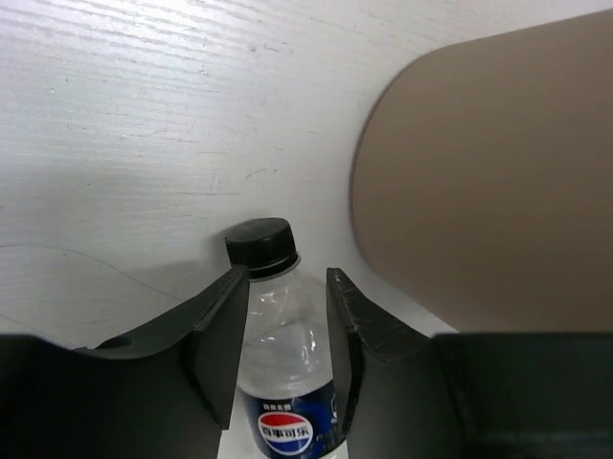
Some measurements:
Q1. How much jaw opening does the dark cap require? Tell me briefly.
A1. The dark cap: about 2.9 cm.

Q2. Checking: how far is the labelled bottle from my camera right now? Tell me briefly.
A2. I'd say 16.3 cm.

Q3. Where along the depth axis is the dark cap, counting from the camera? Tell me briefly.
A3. 15.3 cm from the camera.

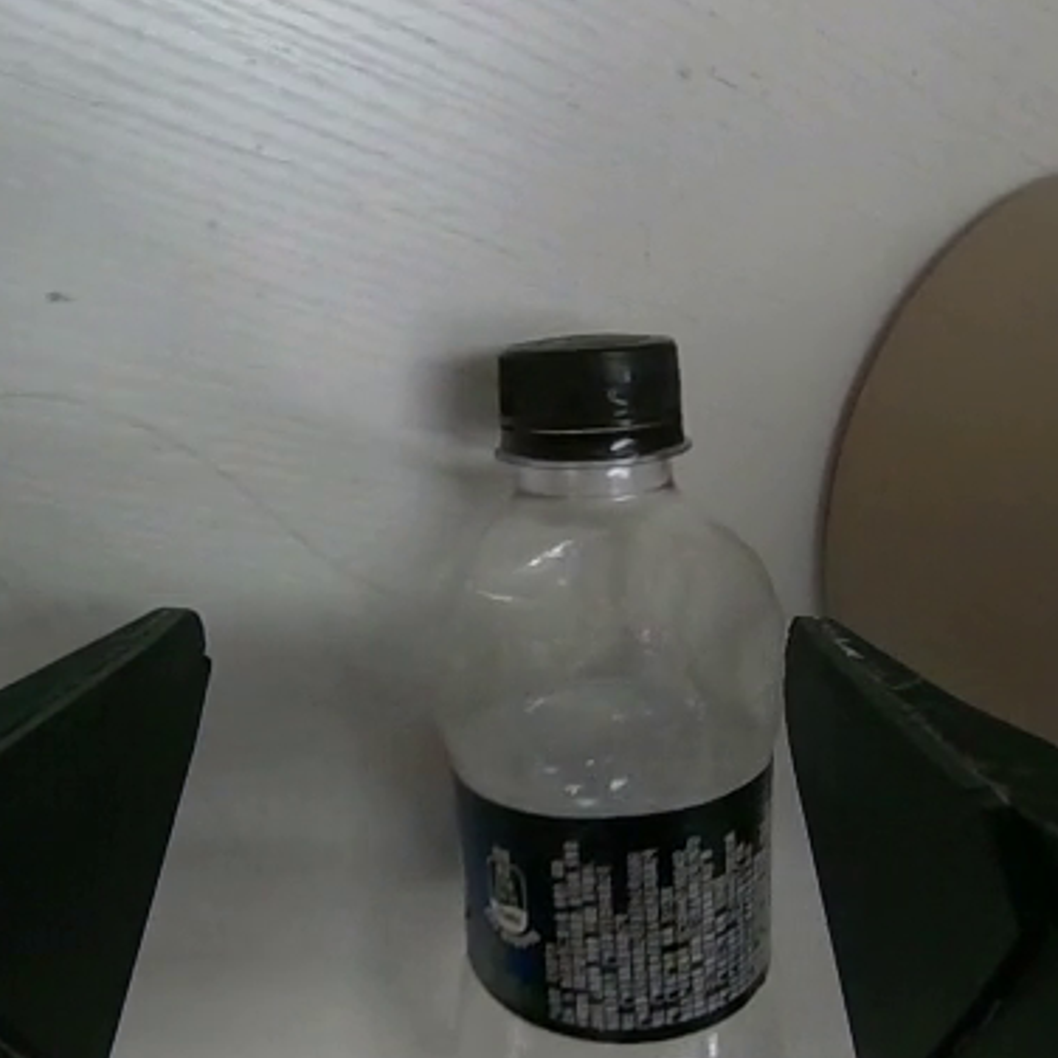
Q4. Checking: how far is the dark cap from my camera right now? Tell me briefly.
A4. I'd say 17.1 cm.

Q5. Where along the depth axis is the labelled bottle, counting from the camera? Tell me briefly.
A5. 17.4 cm from the camera.

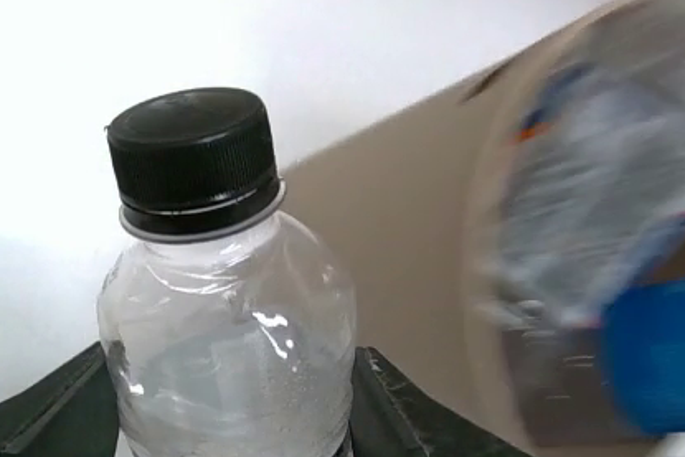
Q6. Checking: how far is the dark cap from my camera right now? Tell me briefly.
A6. I'd say 10.7 cm.

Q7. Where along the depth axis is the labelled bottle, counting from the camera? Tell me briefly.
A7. 12.2 cm from the camera.

